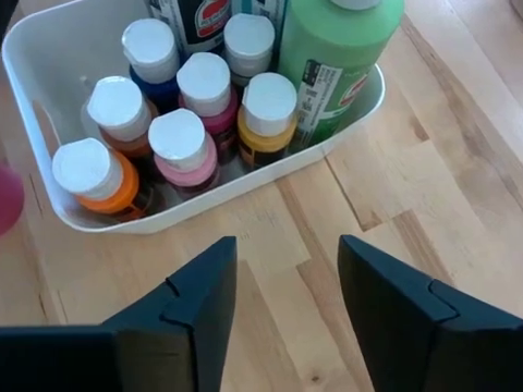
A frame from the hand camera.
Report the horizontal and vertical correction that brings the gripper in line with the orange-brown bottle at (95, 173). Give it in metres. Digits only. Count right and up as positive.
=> (-0.088, 0.007)
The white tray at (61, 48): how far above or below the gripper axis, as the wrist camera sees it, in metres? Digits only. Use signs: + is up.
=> 0.063
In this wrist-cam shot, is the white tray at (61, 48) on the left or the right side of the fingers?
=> left
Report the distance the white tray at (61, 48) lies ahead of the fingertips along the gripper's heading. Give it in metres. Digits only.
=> 0.147
